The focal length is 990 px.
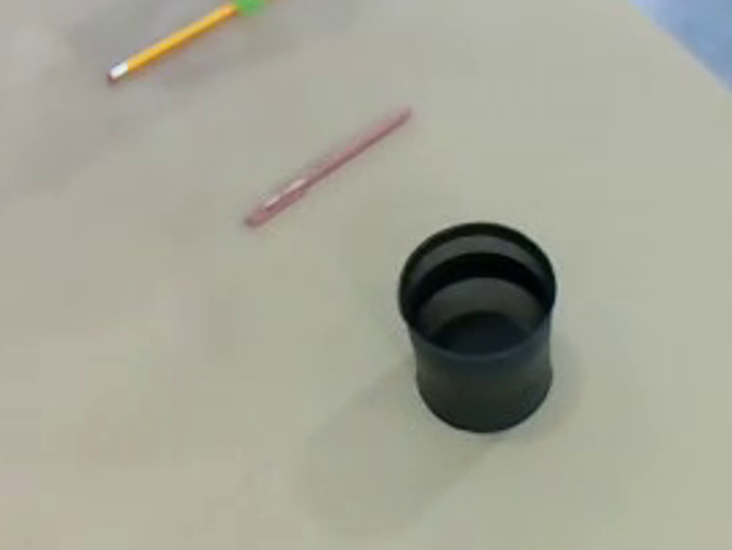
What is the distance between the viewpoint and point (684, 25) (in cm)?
201.5

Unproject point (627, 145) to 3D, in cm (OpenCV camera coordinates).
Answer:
(18.0, -9.2, 66.7)

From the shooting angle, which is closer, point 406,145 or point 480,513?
point 480,513

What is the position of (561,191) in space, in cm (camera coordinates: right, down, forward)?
(13.1, -5.7, 65.5)

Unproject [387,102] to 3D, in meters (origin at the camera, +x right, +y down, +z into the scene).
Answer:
(0.015, -0.127, 0.719)

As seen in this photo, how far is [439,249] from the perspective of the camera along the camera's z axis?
1.747 feet

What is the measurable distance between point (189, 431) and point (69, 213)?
20.8 cm

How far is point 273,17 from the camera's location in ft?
2.575

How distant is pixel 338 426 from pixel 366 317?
75 millimetres

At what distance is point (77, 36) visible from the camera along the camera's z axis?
0.812 metres

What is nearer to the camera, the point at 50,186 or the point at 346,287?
the point at 346,287

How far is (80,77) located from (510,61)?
0.347 metres

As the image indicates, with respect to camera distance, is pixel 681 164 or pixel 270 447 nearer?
pixel 270 447

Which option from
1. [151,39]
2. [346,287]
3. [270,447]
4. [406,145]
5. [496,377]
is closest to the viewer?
[496,377]

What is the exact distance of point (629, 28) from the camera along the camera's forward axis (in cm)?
72.8

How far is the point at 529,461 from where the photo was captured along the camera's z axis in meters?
0.558

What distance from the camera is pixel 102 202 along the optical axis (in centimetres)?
70.9

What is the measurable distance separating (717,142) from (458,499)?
31.4 cm

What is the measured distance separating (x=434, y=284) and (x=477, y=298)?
3.1 centimetres

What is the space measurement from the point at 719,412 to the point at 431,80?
1.068 ft

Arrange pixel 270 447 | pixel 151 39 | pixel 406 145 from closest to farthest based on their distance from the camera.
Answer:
pixel 270 447 → pixel 406 145 → pixel 151 39

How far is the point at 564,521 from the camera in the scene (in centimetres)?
53.5

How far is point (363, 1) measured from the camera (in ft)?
2.564
